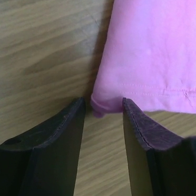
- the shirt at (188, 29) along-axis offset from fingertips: 46 mm
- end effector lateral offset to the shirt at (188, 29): Right by 65 mm
